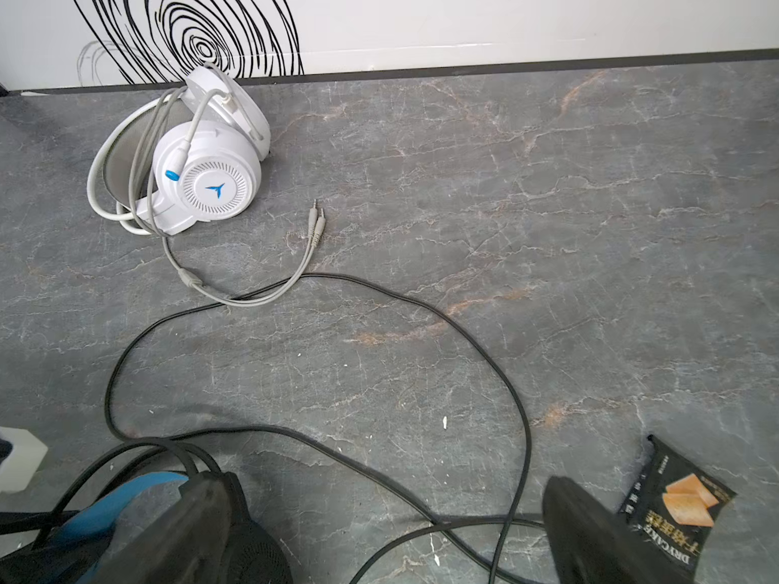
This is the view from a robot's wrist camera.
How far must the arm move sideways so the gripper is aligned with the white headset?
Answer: Left: 16.4 centimetres
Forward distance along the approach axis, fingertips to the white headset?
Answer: 27.4 centimetres
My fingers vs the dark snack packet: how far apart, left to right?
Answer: Right: 19.4 centimetres
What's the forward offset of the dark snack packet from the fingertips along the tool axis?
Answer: 8.1 centimetres
